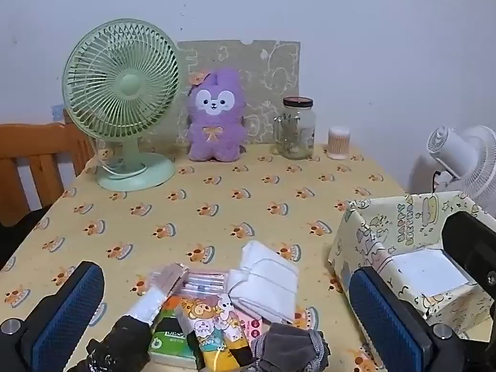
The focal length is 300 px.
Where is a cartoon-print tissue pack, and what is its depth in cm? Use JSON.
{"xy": [210, 319], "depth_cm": 22.9}
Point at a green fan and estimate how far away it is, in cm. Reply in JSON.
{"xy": [122, 73], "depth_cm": 43.1}
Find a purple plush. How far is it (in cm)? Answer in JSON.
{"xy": [215, 103], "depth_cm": 65.3}
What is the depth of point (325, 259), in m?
0.364
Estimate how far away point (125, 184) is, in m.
0.560
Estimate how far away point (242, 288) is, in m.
0.270
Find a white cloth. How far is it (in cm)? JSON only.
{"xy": [263, 287], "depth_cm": 27.6}
